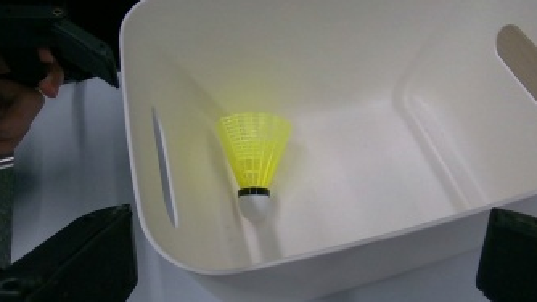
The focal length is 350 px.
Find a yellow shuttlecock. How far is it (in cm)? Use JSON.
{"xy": [253, 161], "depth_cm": 27.7}
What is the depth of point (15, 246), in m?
0.292
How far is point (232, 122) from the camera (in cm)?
27.4
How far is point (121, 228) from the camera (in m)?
0.074
